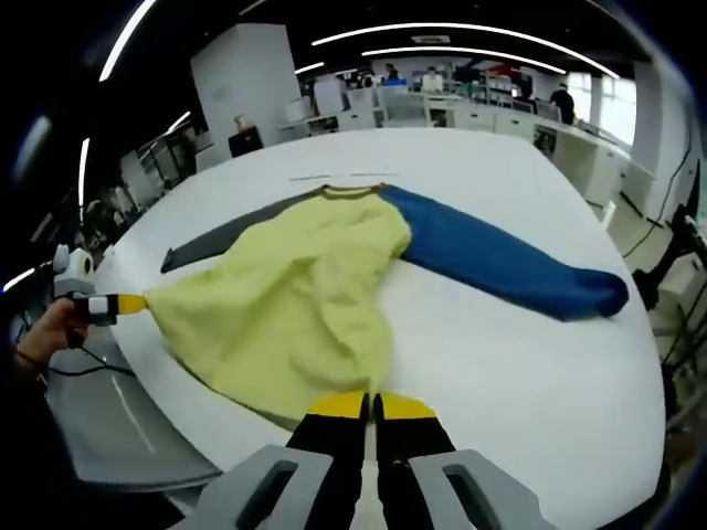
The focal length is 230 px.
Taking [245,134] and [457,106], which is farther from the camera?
[245,134]

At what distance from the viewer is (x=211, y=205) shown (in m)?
0.578

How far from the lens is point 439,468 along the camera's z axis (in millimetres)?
48

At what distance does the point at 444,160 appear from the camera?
481mm

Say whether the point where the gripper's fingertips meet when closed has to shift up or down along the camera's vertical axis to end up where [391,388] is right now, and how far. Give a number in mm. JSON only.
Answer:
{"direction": "down", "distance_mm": 34}

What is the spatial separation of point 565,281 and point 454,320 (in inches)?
5.97

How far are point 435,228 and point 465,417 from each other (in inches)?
9.40

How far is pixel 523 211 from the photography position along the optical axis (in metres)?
0.301

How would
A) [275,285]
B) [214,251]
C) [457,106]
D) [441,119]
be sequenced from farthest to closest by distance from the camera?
1. [441,119]
2. [457,106]
3. [214,251]
4. [275,285]

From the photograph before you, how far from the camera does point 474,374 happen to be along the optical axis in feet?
0.586

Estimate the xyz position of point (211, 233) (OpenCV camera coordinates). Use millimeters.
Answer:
(-347, -112, 438)

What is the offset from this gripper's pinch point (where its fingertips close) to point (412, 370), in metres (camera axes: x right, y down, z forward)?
(0.030, 0.021, 0.065)

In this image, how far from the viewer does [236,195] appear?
1.845ft

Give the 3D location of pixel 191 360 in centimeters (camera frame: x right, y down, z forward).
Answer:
(-19.6, 8.7, 20.1)

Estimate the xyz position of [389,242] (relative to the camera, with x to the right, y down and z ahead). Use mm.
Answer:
(28, -48, 273)

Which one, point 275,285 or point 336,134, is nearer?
point 275,285

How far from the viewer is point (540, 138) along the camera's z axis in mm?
2529

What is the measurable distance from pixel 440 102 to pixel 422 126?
1.068 ft

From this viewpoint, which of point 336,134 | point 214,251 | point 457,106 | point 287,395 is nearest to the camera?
point 287,395

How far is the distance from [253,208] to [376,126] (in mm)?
2071

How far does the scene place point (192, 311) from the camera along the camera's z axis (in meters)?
0.200

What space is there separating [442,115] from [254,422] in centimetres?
262.7

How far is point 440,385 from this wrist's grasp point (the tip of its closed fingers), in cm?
8.0

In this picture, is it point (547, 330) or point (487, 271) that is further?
point (487, 271)

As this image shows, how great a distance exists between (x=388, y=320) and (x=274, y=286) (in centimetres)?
12.3

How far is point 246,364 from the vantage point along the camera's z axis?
20.7 centimetres

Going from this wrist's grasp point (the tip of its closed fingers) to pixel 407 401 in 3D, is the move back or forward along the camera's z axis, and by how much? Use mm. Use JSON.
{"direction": "back", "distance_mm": 33}
